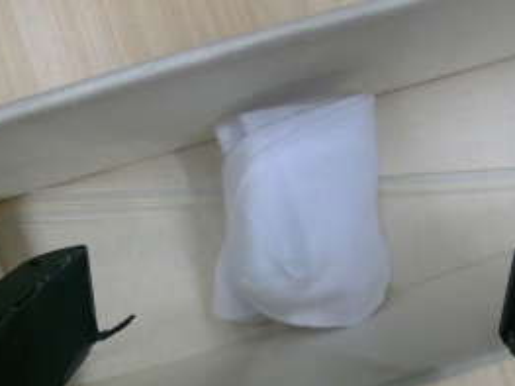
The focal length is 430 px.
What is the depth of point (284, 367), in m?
0.16
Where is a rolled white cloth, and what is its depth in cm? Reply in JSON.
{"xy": [300, 214], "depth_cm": 16.2}
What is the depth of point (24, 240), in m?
0.20
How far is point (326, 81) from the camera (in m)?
0.16
